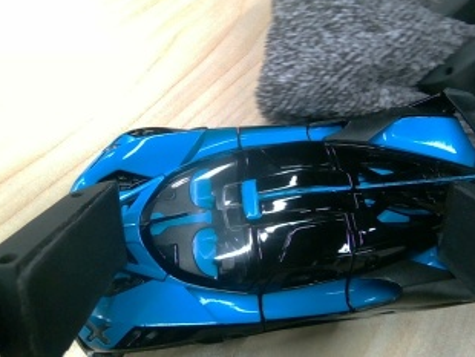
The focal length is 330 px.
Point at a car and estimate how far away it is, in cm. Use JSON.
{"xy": [282, 216], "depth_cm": 8.6}
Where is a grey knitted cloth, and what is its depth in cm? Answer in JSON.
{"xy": [357, 42], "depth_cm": 11.3}
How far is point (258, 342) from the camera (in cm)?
10.3
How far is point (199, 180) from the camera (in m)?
0.098
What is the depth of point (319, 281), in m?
0.087
